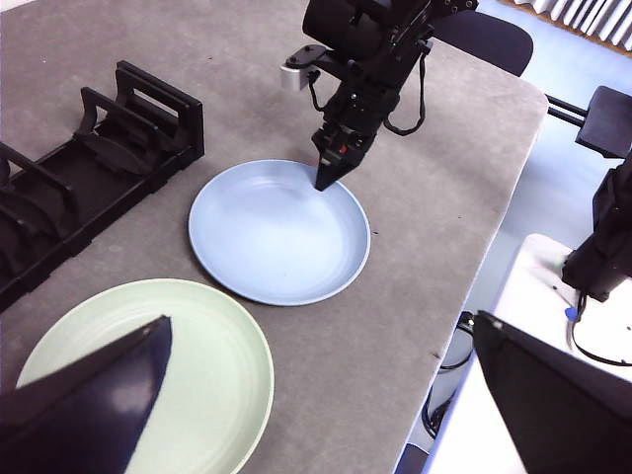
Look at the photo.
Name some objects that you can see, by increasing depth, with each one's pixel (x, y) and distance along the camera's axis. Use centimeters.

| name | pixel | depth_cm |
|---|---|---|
| light green plate | [211, 410] | 38.5 |
| light blue plate | [262, 229] | 51.8 |
| black dish rack | [123, 149] | 52.7 |
| black chair | [605, 126] | 147.3 |
| black chair | [501, 43] | 162.5 |

